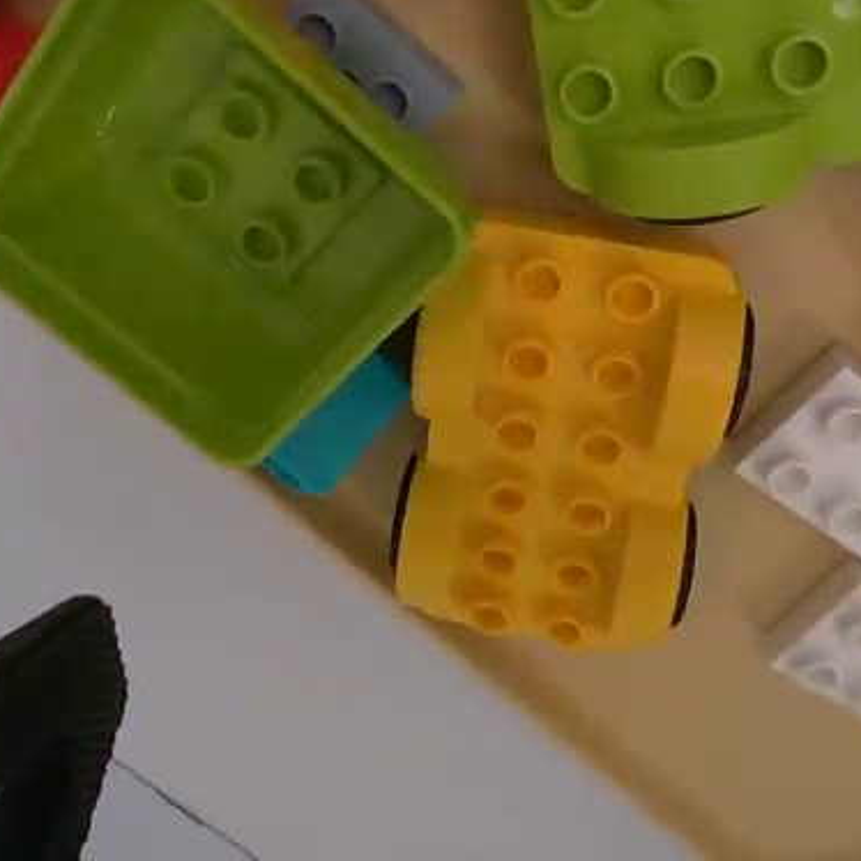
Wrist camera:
Work out whether, in its camera frame, the gripper shifts up or down to point straight at the hollow green block @ 187,194.
up

how far do my fingers have to go to hit the grey brick @ 374,44, each way
Give it in centimetres. Number only. Positive means right and down and forward.
[-2.4, -4.6, 9.6]

The gripper must shift which way to line up with the hollow green block @ 187,194, left or right?
left

After a 10 centimeters push forward along its pointing axis, is the end effector still shy of the hollow green block @ 187,194? Return a boolean.
false

